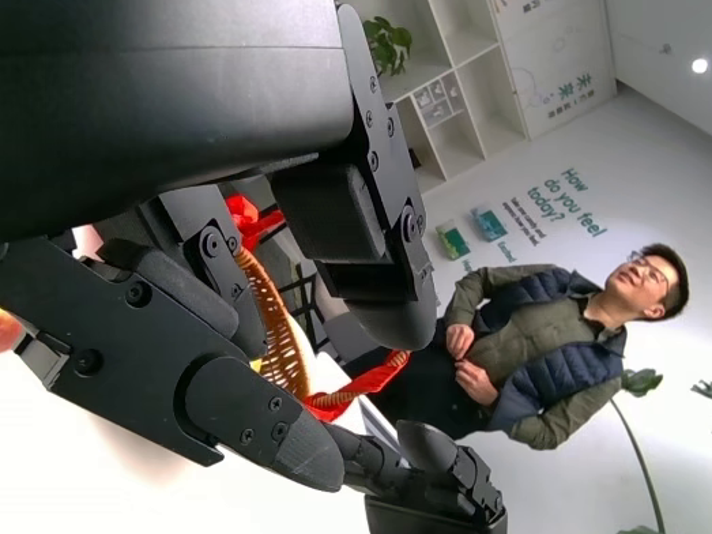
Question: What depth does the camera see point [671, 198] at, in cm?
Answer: approx. 325.3 cm

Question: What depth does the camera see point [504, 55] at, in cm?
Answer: approx. 373.7 cm

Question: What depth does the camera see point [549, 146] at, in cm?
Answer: approx. 397.9 cm

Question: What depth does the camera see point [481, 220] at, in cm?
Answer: approx. 384.5 cm

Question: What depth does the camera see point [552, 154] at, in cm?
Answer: approx. 391.7 cm

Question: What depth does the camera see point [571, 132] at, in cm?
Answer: approx. 395.6 cm

